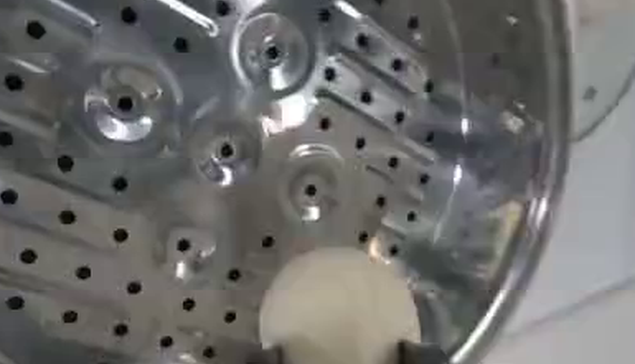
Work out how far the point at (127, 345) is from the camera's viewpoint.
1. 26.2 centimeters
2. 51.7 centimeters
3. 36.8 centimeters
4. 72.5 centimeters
1. 26.2 centimeters
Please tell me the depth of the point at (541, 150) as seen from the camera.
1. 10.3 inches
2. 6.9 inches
1. 10.3 inches
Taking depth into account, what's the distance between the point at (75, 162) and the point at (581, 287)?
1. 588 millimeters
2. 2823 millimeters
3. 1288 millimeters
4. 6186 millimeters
1. 588 millimeters
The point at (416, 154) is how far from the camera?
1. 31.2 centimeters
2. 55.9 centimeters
1. 31.2 centimeters
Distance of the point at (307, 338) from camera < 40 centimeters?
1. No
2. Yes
2. Yes
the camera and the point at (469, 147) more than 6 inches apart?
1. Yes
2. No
1. Yes
